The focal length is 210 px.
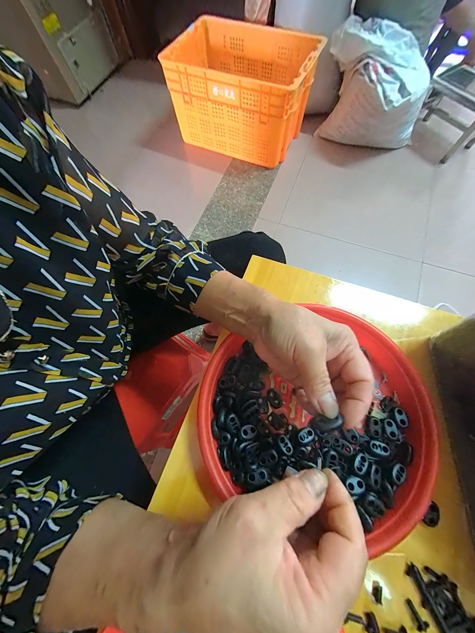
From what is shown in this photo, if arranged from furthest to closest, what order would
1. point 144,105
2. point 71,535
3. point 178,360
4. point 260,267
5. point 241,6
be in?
point 144,105 > point 241,6 > point 178,360 > point 260,267 > point 71,535

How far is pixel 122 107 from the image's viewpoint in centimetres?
136.8

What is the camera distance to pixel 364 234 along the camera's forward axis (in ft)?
5.489

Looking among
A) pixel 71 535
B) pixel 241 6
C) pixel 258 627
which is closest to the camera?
pixel 258 627

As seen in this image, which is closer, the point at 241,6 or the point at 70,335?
the point at 70,335

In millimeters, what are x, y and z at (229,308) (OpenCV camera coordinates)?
(-8, -8, 225)

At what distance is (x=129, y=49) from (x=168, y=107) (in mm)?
432

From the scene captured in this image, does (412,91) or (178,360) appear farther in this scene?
(412,91)

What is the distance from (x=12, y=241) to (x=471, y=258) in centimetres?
193.1

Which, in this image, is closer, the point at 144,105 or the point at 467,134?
the point at 467,134

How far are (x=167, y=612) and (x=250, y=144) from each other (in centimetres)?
134.1

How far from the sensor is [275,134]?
0.933 m

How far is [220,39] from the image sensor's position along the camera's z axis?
3.290ft

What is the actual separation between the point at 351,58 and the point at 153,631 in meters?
1.604

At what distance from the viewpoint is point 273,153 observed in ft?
3.380

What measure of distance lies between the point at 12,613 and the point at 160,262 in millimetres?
313

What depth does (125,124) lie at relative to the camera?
137.2 cm

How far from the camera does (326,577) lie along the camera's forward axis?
107mm

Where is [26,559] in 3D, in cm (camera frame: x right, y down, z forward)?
(-17.2, 19.8, 17.5)

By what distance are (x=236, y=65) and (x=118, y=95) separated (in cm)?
82.3

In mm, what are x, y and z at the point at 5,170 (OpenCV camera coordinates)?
(-148, -93, 136)

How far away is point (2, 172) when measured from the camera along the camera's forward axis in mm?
136

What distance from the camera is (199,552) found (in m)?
0.113
